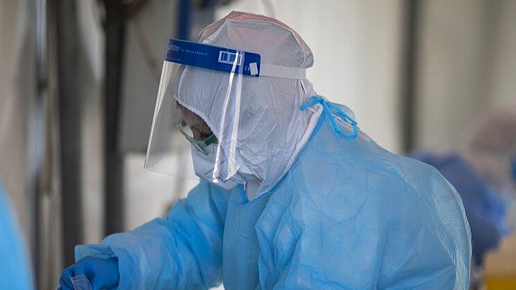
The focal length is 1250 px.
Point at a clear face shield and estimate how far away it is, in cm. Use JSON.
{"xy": [203, 109], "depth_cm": 231.8}
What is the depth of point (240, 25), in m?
2.32
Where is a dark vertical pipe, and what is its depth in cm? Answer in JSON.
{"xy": [111, 127], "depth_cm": 357.5}
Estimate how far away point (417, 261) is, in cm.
228.2
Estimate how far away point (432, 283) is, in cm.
230.1
